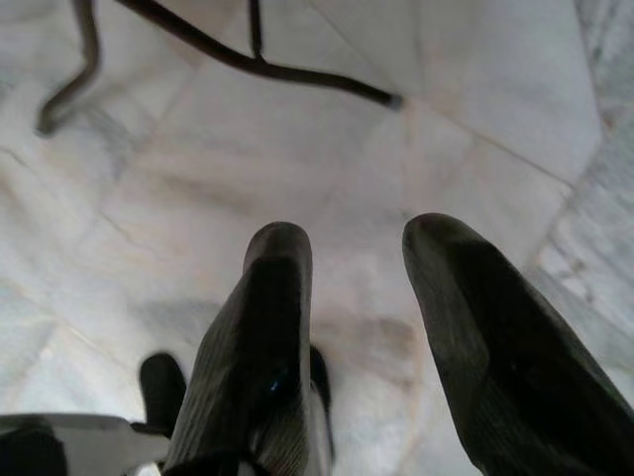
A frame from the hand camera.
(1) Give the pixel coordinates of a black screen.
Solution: I can't answer that: there isn't a black screen in the photo.
